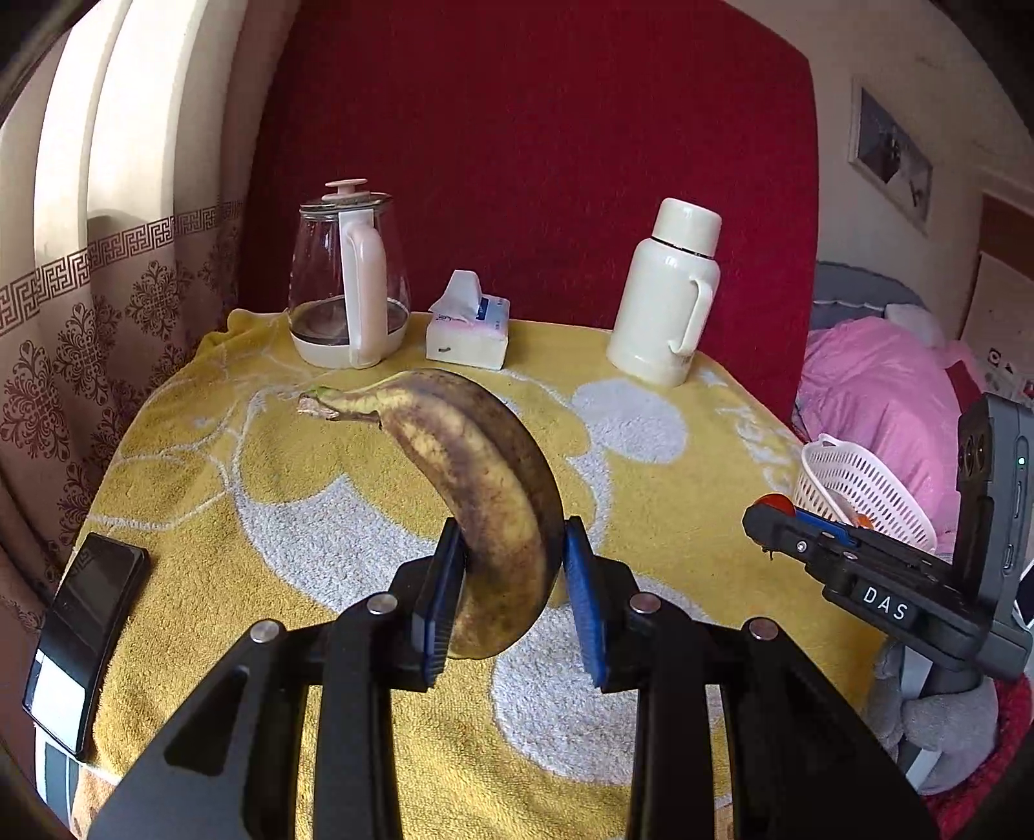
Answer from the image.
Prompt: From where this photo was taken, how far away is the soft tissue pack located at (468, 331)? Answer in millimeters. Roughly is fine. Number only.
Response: 436

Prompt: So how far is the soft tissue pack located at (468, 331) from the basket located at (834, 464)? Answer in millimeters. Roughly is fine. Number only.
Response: 434

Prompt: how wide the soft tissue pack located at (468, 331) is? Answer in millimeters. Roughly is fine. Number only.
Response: 90

